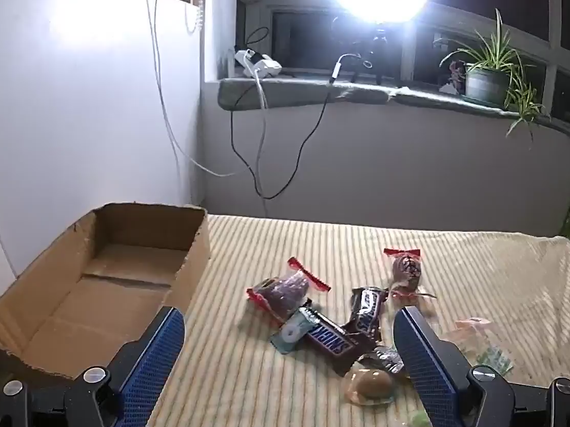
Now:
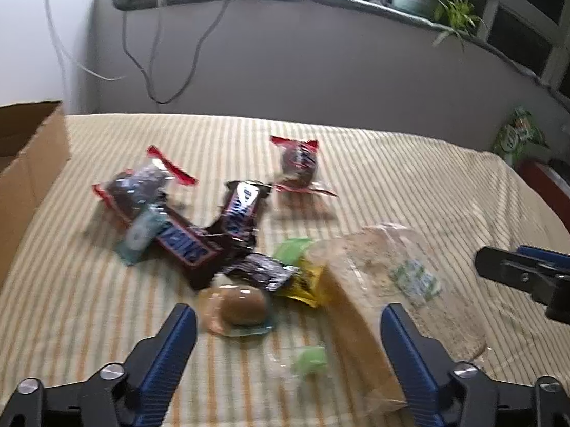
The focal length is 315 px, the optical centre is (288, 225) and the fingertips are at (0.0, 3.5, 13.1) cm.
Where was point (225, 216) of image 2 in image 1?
[357, 318]
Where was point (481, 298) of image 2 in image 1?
[544, 370]
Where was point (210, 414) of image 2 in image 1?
out of view
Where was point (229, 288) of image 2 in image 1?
[363, 372]
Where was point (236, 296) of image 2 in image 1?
[369, 377]
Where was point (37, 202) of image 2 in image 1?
[191, 295]
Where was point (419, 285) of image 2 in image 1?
[497, 365]
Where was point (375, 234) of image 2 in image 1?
[466, 329]
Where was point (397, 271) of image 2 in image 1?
[482, 356]
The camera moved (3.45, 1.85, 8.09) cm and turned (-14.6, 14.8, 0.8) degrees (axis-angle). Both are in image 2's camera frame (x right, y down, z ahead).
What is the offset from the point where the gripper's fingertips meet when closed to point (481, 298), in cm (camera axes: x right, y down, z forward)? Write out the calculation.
Same point in image 1: (544, 370)
Lens distortion: too large to triangulate
Estimated depth: about 22.3 cm
Right of the camera: about 16.2 cm
Down from the camera: about 6.1 cm
Offset = (right, down, depth) - fingertips = (16.2, 6.1, 22.3) - (0.0, 3.5, 13.1) = (16.2, 2.6, 9.2) cm
Between the fingers? no
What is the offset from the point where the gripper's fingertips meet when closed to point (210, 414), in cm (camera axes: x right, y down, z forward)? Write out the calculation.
Same point in image 1: out of view, so can't triangulate
Estimated depth: about 13.4 cm
Right of the camera: about -3.9 cm
Down from the camera: about 9.5 cm
Offset = (right, down, depth) - fingertips = (-3.9, 9.5, 13.4) - (0.0, 3.5, 13.1) = (-3.9, 6.0, 0.3) cm
Between the fingers? no
